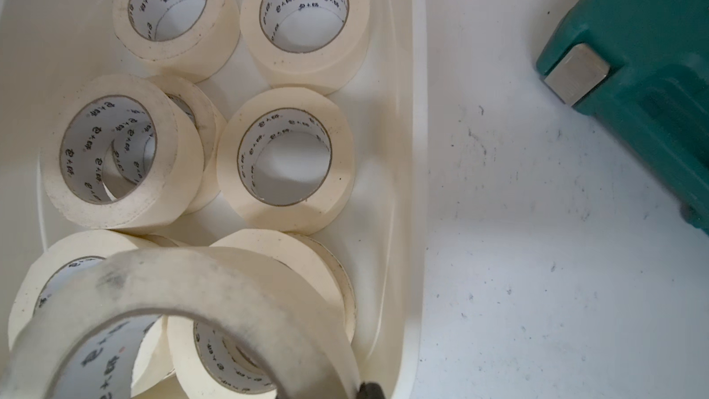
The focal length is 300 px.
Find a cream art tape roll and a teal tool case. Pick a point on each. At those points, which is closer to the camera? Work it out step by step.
Cream art tape roll: at (305, 18), depth ≈ 30.5 cm
Teal tool case: at (640, 58), depth ≈ 22.0 cm
Compare the depths: 22.0 < 30.5
Answer: teal tool case
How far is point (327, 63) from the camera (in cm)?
26.2
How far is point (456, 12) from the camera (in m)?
0.30
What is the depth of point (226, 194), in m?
0.25
